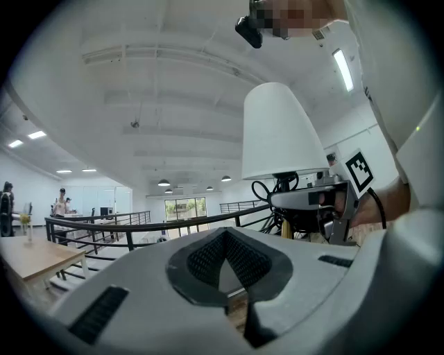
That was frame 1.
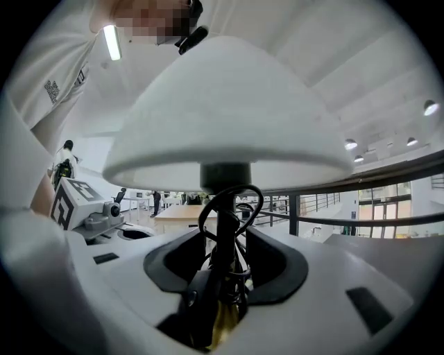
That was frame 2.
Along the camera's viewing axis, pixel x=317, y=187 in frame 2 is fifty centimetres out.
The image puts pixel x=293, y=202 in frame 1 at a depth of fifteen centimetres.
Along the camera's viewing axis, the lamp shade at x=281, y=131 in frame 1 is thirteen centimetres out.
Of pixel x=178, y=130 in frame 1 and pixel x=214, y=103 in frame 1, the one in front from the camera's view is pixel x=214, y=103 in frame 1.
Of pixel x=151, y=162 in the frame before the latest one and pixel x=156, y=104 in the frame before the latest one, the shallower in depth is pixel x=156, y=104 in the frame before the latest one.
